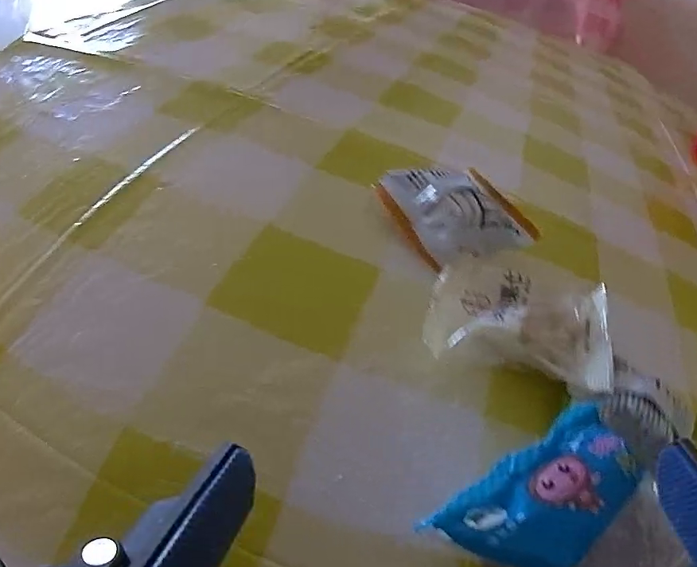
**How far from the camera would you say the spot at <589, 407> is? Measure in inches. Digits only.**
5.6

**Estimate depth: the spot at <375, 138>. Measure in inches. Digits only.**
11.8

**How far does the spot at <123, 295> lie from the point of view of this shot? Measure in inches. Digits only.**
7.0

